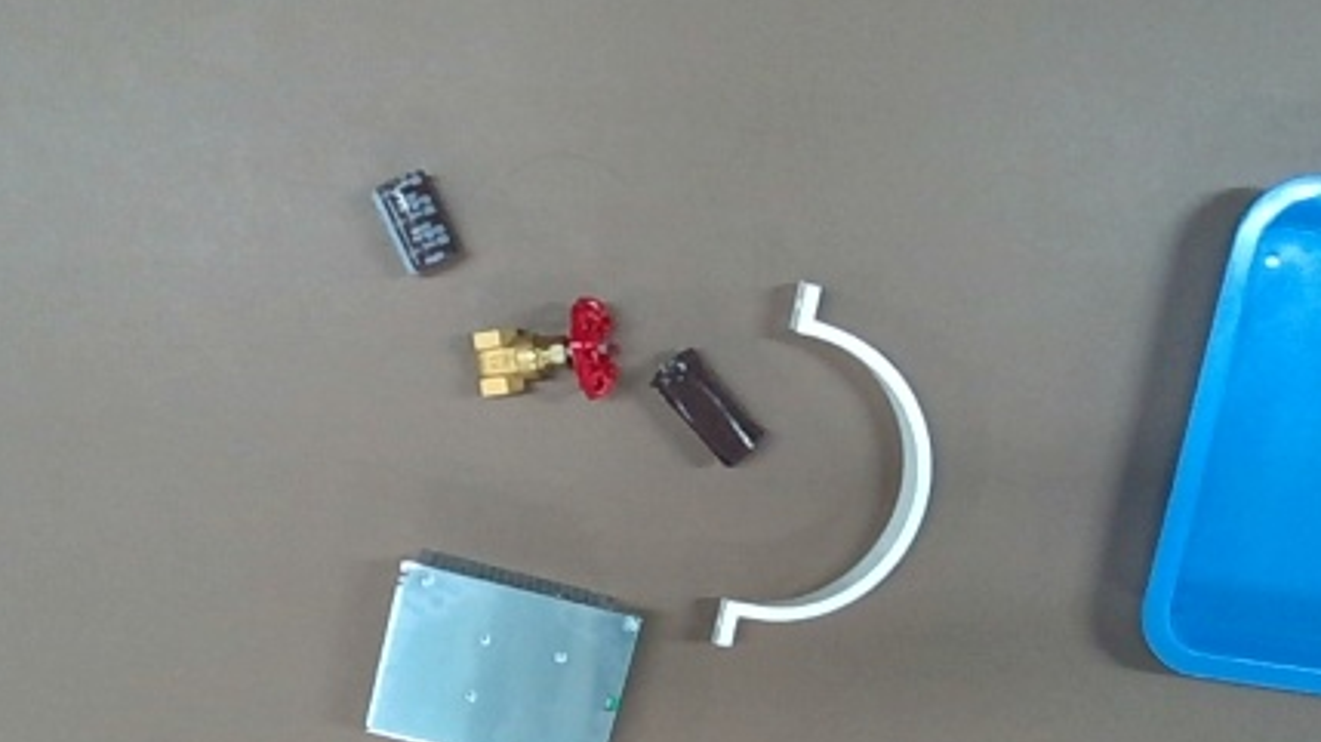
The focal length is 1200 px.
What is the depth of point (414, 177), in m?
0.615
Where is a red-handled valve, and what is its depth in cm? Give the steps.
Position in the image: (595, 364)
Endpoints: (589, 296), (596, 398)
Span in the image = √((596 − 589)² + (398 − 296)²) = 102 px
Physical span ≈ 5.1 cm
Distance = focal length × physical span / span in the image = 1200 × 5.1 / 102 = 60.0 cm
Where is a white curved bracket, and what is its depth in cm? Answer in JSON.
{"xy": [916, 447], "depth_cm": 62.8}
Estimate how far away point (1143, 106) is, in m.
0.615
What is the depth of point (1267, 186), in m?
0.621
